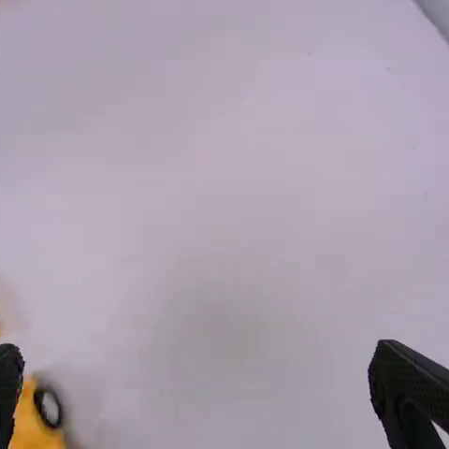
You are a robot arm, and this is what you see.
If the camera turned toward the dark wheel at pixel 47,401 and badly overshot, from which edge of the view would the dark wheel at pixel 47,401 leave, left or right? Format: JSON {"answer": "right"}
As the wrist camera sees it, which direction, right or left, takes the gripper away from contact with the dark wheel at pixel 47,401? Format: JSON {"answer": "right"}
